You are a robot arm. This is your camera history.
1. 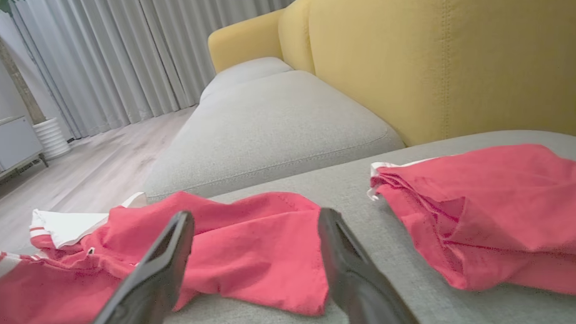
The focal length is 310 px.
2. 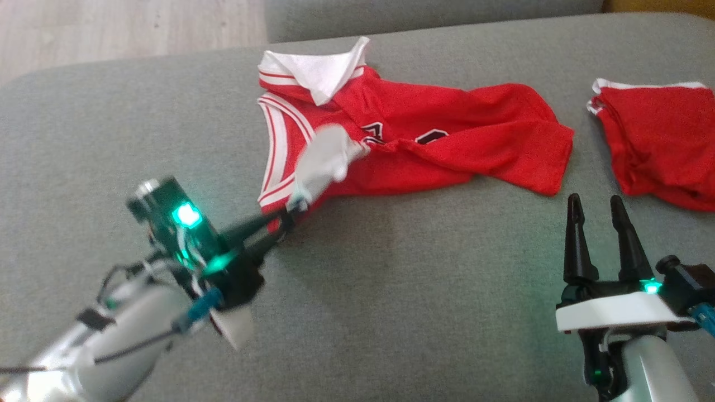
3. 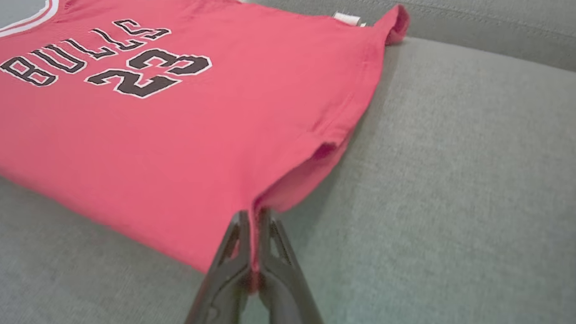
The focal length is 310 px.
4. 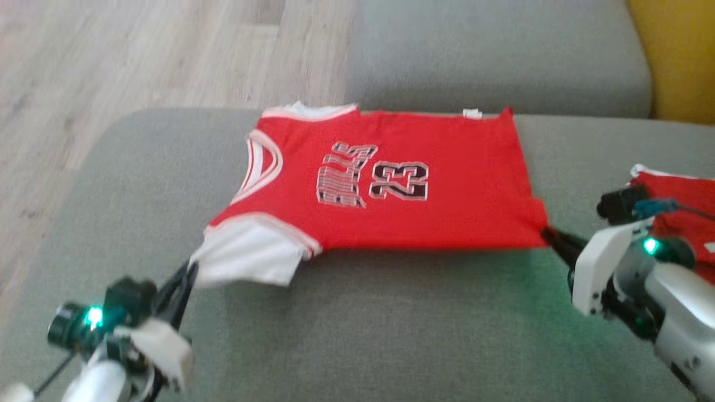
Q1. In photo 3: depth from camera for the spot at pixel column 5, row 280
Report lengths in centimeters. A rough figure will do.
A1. 17 centimetres.

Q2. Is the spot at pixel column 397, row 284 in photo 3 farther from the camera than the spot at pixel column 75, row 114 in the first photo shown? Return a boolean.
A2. False

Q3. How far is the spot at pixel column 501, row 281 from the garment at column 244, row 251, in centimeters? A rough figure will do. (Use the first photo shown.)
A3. 17 centimetres.

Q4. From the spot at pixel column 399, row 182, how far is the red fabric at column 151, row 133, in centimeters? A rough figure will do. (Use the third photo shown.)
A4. 17 centimetres.

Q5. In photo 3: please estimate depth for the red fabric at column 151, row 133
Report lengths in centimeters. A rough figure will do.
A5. 20 centimetres.

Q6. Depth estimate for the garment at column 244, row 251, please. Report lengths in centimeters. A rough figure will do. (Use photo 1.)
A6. 24 centimetres.

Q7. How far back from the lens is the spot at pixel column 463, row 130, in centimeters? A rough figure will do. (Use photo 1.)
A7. 56 centimetres.

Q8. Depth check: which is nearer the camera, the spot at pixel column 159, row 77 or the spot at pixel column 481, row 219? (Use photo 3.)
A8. The spot at pixel column 481, row 219.

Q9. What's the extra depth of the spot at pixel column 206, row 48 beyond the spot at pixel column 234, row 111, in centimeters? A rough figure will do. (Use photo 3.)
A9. 7 centimetres.

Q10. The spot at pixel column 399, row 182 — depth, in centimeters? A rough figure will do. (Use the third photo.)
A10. 21 centimetres.

